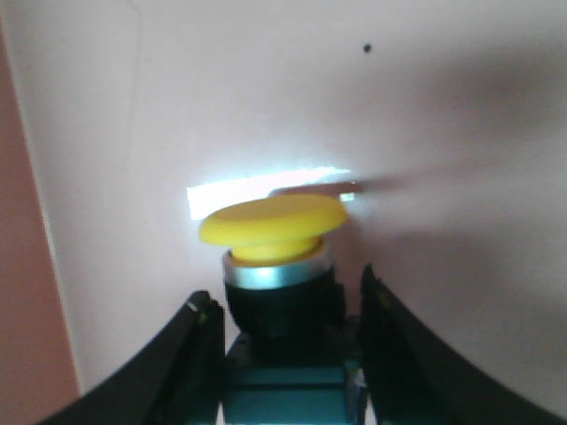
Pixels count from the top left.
distance from camera to the point at 511,326? [inches]
6.3in.

distance from camera to the point at 328,125? [inches]
6.4in.

Is the point at 396,365 more in the foreground than the point at 72,308?
Yes.

